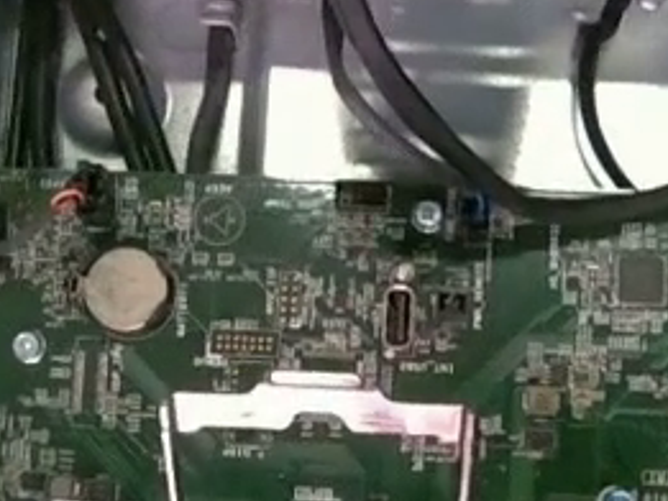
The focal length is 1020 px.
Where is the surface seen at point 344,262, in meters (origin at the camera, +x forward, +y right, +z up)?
(0.248, 0.003, -0.003)

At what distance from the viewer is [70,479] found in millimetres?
239

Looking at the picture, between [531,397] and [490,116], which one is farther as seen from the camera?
[490,116]

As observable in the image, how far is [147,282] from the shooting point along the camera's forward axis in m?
0.243

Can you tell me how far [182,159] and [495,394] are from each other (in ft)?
0.336

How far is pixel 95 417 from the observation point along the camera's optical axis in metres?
0.243

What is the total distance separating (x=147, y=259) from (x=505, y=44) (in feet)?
0.355

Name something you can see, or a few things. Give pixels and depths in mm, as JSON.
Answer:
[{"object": "cpu cover", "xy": [318, 412], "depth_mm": 238}]

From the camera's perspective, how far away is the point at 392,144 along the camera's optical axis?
0.268 meters

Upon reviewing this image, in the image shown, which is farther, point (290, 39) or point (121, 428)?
point (290, 39)

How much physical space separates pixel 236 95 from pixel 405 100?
86 mm

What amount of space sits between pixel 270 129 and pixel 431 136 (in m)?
0.076

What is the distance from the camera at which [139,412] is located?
242mm

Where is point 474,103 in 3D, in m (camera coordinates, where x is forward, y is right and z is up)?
(0.269, 0.037, 0.038)

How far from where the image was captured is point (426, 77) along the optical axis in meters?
0.271

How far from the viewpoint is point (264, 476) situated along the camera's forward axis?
237 millimetres

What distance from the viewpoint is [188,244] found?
0.251m
